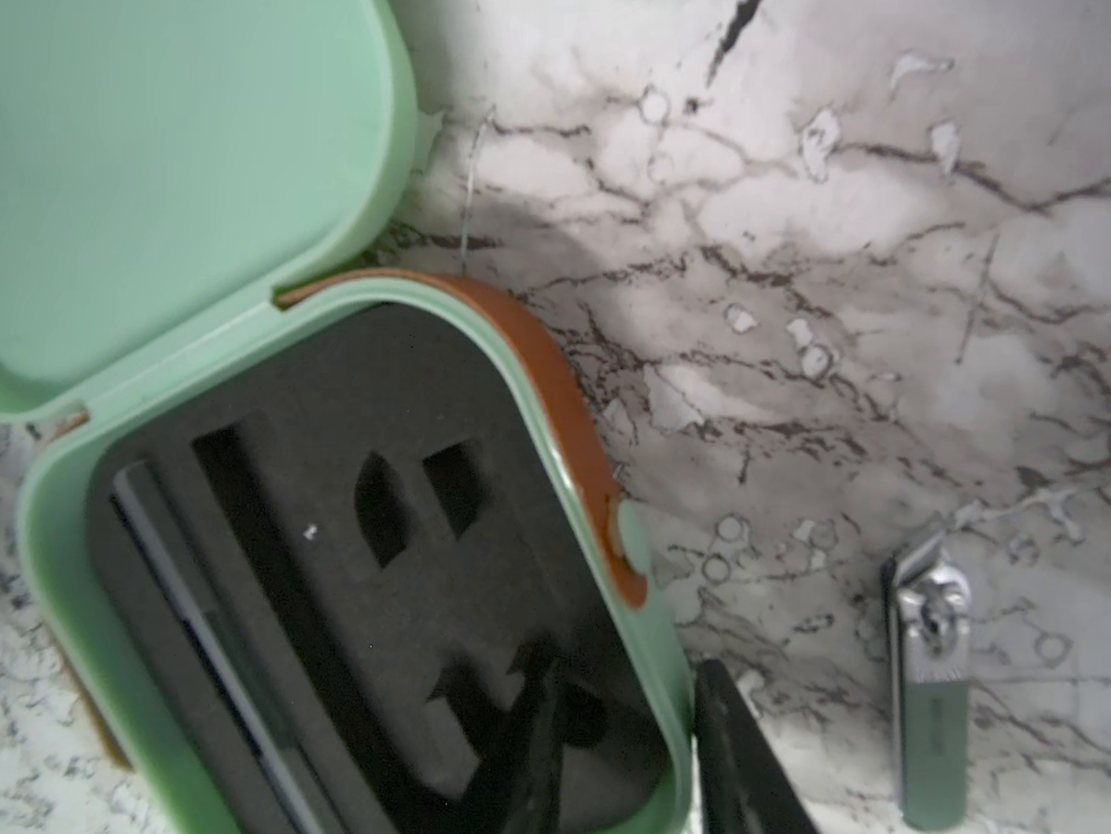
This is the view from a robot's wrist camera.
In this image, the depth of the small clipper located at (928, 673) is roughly 88 mm.
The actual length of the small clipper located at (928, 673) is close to 55 mm.
